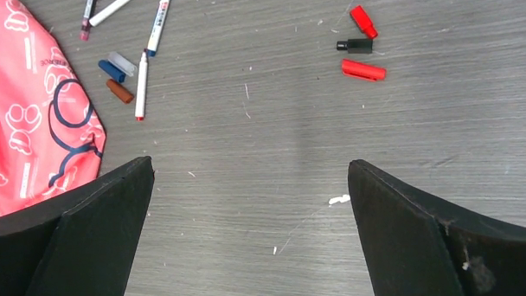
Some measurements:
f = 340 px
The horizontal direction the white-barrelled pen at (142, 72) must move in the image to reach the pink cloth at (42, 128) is left.
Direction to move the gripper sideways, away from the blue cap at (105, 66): right.
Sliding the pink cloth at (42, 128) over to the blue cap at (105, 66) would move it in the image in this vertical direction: up.
